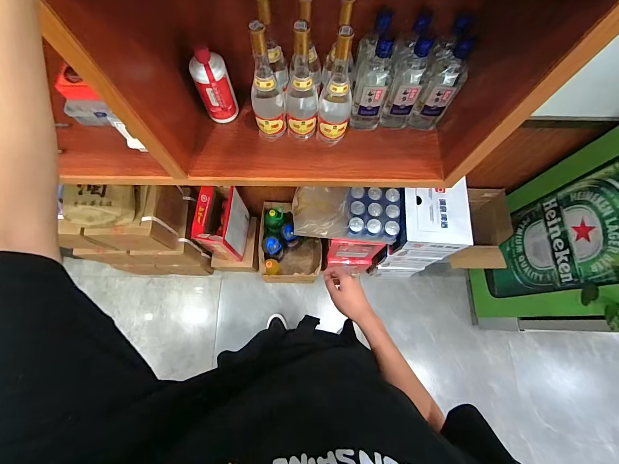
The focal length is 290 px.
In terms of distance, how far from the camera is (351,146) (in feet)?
2.491

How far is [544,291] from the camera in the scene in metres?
1.154

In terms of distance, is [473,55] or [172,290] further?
[172,290]

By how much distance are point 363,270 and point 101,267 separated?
4.961ft

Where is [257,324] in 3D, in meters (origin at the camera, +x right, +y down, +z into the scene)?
(-0.287, 0.508, 1.595)

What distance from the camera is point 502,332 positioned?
1.578 m

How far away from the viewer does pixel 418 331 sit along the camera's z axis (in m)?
1.656

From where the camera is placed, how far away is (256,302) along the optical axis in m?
1.626

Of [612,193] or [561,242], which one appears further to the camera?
[561,242]

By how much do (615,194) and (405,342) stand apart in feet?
3.755

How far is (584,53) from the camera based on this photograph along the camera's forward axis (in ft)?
1.189

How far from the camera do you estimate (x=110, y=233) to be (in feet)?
3.418

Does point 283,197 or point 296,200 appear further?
point 283,197

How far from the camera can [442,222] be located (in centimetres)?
106.7

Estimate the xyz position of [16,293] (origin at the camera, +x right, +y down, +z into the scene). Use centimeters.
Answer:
(-23.3, 4.9, 23.2)

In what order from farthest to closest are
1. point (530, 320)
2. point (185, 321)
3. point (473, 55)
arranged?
point (185, 321), point (530, 320), point (473, 55)

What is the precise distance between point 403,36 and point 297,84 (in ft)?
0.807

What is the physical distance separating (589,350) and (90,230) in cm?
231.4

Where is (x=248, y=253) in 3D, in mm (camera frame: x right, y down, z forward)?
(-324, 114, 1554)

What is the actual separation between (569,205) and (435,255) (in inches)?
18.48

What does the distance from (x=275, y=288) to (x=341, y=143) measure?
107.4cm

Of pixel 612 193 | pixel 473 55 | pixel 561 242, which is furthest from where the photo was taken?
pixel 561 242

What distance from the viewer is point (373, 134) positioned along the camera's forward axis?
0.750 meters
